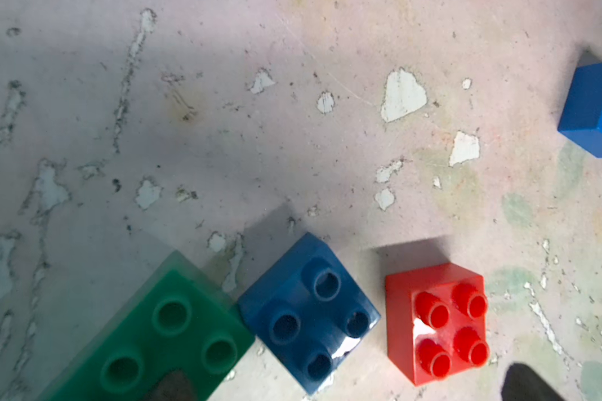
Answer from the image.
Measured at the fingertips, my distance to the blue square studded brick at (x=308, y=311) is two centimetres.
You point straight at the long green studded brick at (x=173, y=330) after moving four centimetres to the left and one centimetre up.
The distance from the camera to the long green studded brick at (x=173, y=330) is nine centimetres.
